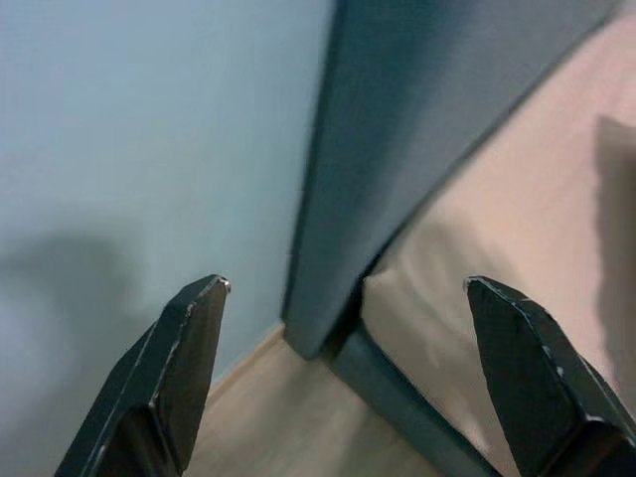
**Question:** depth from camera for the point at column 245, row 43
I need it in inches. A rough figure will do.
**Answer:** Depth: 9 in.

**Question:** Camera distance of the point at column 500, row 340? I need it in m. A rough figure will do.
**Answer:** Maybe 0.09 m.

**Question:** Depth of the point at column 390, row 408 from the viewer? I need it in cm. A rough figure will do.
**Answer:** Somewhere near 71 cm.

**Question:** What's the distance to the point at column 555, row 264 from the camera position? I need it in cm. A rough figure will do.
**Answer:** 48 cm.

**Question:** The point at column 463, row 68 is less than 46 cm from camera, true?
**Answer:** Yes

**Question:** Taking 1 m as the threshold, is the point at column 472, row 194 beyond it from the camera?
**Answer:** No

